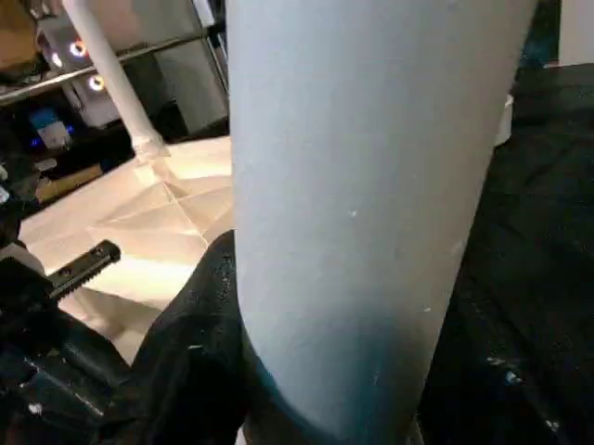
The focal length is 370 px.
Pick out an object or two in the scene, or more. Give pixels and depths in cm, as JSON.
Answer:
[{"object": "leaning leg", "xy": [362, 185], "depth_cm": 4.8}]

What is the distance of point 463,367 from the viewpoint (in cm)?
6.6

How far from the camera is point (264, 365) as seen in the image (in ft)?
0.222

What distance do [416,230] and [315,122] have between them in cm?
2.1

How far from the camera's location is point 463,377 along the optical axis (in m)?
0.066

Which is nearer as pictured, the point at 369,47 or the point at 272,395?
the point at 369,47

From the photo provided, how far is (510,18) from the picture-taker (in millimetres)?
41

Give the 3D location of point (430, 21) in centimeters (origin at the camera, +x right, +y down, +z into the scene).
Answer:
(1.5, -2.2, 3.9)

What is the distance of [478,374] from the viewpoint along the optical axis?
0.064 meters

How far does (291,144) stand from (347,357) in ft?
0.119

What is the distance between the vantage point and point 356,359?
6.1 cm

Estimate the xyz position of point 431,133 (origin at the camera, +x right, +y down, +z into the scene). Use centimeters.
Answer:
(1.7, -1.1, 4.5)

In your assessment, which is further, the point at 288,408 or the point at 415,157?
the point at 288,408

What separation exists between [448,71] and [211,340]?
56 millimetres

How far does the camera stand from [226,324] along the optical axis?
69 mm

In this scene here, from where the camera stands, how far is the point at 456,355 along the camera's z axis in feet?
0.222
